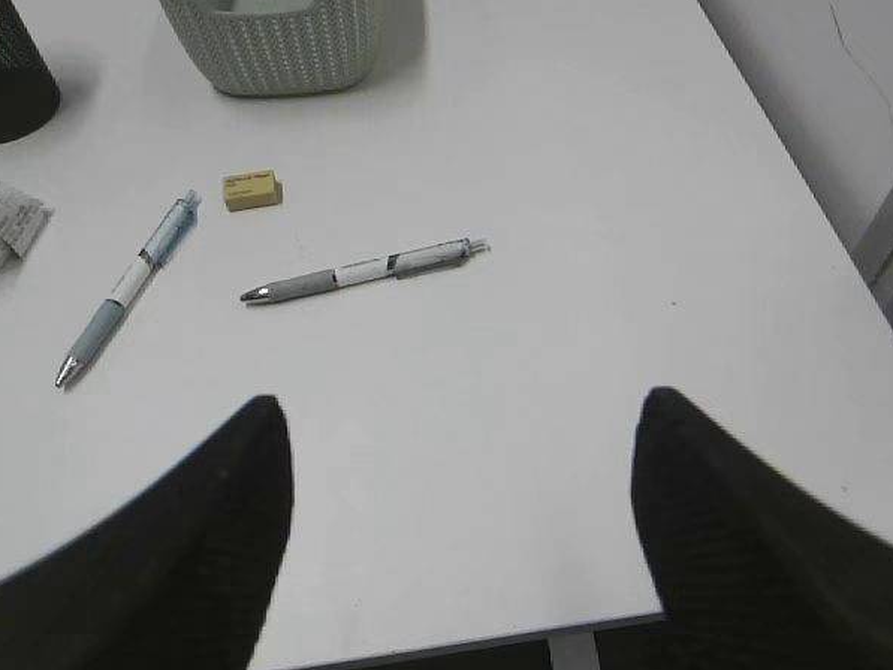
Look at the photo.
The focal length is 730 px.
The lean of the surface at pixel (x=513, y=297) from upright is 90°.
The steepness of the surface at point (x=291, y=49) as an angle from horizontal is 81°.
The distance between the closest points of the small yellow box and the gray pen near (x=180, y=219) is 1.6 cm.
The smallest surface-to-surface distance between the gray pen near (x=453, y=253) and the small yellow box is 7.0 cm.
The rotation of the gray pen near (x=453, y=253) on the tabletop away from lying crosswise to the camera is 16°.
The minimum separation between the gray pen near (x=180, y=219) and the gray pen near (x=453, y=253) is 5.7 cm.
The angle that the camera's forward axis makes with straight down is 34°.
